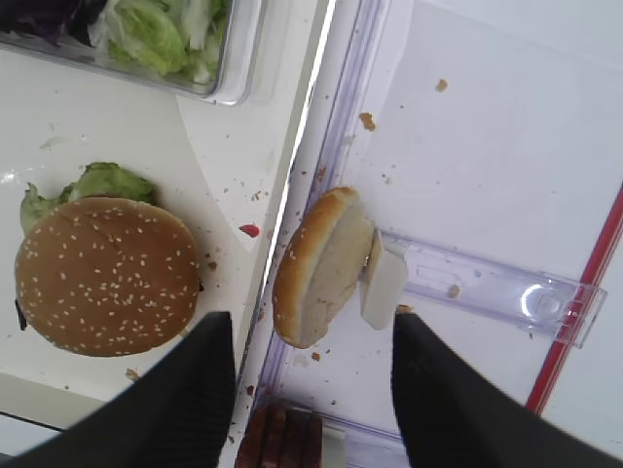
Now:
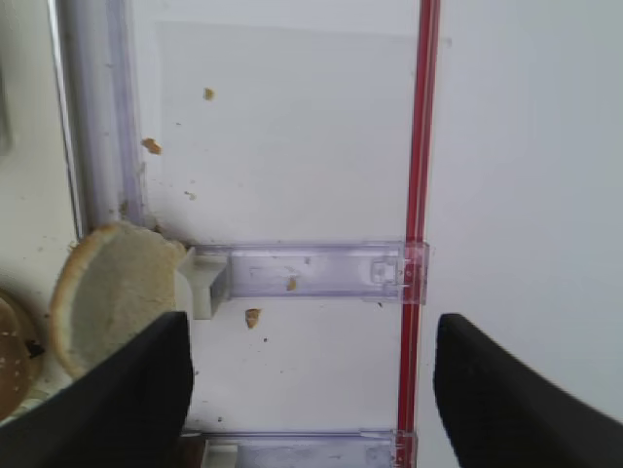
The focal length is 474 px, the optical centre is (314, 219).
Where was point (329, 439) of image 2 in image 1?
hidden
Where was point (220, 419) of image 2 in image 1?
[334, 402]
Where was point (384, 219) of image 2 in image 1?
[569, 254]
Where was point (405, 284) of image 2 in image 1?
[566, 323]
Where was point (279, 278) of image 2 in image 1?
[443, 283]
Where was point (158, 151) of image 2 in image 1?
[371, 127]
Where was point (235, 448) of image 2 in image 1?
[343, 435]
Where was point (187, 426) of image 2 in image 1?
[298, 401]
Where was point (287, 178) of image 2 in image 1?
[489, 188]
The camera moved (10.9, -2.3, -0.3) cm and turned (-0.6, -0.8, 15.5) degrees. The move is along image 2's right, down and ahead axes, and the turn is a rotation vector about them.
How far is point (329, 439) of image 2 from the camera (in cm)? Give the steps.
Match in image 1: hidden, so can't triangulate
Estimated depth: about 31.6 cm
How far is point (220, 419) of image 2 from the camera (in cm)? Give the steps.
Match in image 1: (334, 402)
Lens distortion: small
Corrected for the turn = (334, 402) rotated by (0.6, 0.8, -15.5) degrees = (388, 384)
Parallax in x = 388 - 220 = 168 px
Pixels from centre = 388 - 314 = 74 px
Depth = (focal length * move right - pixels from centre * move ahead) / parallax = (474 * 10.9 - 74 * (-0.3)) / 168 = (5166.6 - (-22.2)) / 168 = 5188.8 / 168 = 30.9 cm
